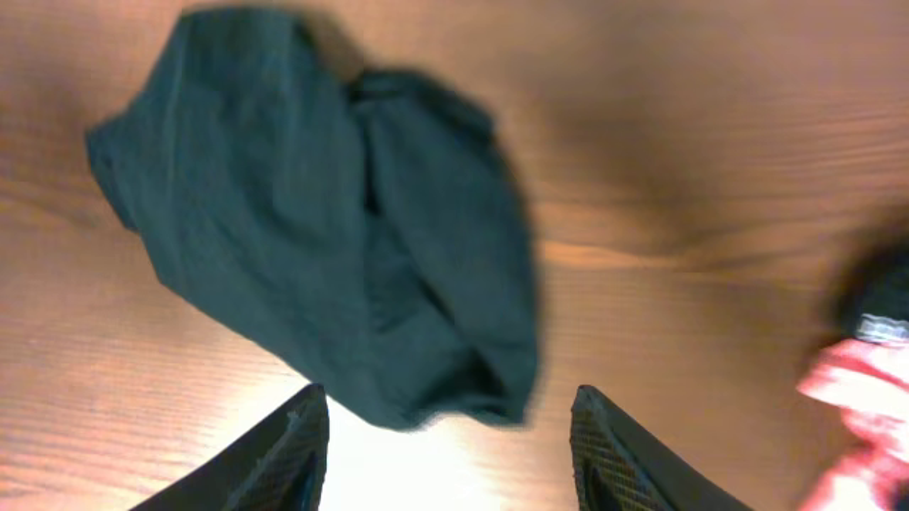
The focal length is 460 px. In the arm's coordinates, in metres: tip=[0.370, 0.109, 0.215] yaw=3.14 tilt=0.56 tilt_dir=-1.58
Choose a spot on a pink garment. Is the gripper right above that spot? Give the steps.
Pink garment: at (857, 381)
Going straight down, the gripper lands at: (450, 347)
Error right in the picture ≈ 0.265 m
Error up in the picture ≈ -0.022 m
Picture right, in the arm's axes = (cos(yaw), sin(yaw)) = (cos(3.14), sin(3.14)) = (-1.000, 0.002)
Picture up, in the arm's axes = (-sin(yaw), cos(yaw)) = (-0.002, -1.000)
Move = error right · picture right + error up · picture up = 0.265 · (-1.000, 0.002) + (-0.022) · (-0.002, -1.000) = (-0.265, 0.023) m
Target = tip + move = (0.370, 0.109) + (-0.265, 0.023) = (0.105, 0.132) m
Distance to move = √((-0.265)² + 0.023²) = 0.266 m
Lined up (within 0.02 m)? 0.266 ≥ 0.02, so no
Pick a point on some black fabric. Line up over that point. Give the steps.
Black fabric: at (310, 192)
Going straight down, the gripper lands at: (450, 347)
Error right in the picture ≈ -0.095 m
Error up in the picture ≈ 0.103 m
Picture right, in the arm's axes = (cos(yaw), sin(yaw)) = (cos(3.14), sin(3.14)) = (-1.000, 0.002)
Picture up, in the arm's axes = (-sin(yaw), cos(yaw)) = (-0.002, -1.000)
Move = error right · picture right + error up · picture up = -0.095 · (-1.000, 0.002) + 0.103 · (-0.002, -1.000) = (0.095, -0.103) m
Target = tip + move = (0.370, 0.109) + (0.095, -0.103) = (0.465, 0.006) m
Distance to move = √(0.095² + (-0.103)²) = 0.140 m
Lined up before the move (within 0.02 m)? 0.140 ≥ 0.02, so no
